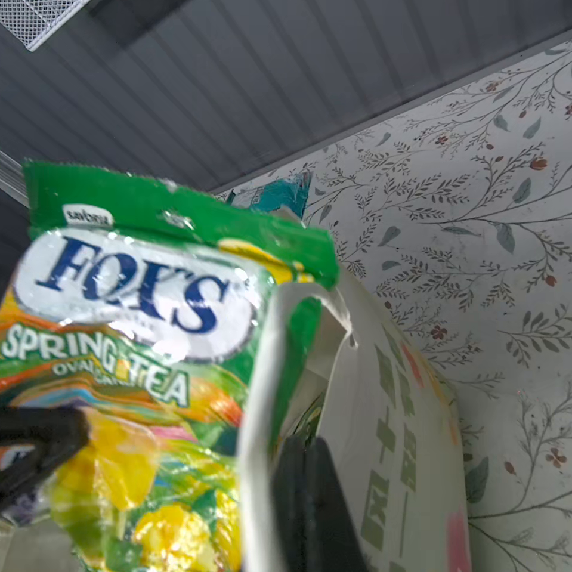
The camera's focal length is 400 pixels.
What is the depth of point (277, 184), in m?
0.643
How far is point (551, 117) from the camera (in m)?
0.450
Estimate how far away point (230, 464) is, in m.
0.137
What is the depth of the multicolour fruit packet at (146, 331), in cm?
14.7
